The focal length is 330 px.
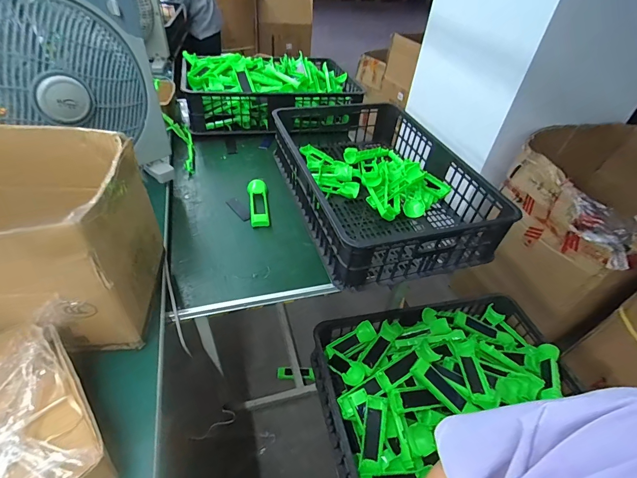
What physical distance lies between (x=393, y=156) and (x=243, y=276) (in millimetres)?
628

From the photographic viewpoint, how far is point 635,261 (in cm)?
106.3

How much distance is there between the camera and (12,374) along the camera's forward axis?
41.6 cm

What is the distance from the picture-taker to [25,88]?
0.581 m

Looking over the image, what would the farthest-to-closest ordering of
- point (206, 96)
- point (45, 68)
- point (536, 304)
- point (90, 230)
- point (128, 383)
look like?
point (536, 304) > point (206, 96) > point (45, 68) > point (128, 383) > point (90, 230)

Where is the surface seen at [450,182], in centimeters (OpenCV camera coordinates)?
(35.2, -15.1, 89.0)

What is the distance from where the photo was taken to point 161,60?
1491mm

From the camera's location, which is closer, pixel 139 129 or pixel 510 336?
pixel 139 129

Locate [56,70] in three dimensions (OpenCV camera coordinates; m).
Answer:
(-0.472, -0.304, 0.601)

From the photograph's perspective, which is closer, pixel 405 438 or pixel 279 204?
pixel 405 438

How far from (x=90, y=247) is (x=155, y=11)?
143.7cm

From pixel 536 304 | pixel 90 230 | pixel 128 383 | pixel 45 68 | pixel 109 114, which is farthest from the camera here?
pixel 536 304

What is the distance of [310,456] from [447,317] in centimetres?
66.4

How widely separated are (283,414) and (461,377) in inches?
29.15

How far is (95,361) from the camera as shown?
49.5cm

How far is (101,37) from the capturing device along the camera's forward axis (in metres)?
0.641

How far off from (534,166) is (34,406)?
1.469 meters

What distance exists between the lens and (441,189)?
2.933 feet

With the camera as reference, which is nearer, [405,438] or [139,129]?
[405,438]

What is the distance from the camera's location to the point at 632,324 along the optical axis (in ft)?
3.637

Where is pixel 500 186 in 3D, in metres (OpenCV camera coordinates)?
(0.767, -0.219, 1.404)

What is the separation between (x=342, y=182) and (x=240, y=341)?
2.777 feet

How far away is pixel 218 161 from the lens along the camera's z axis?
1020 mm
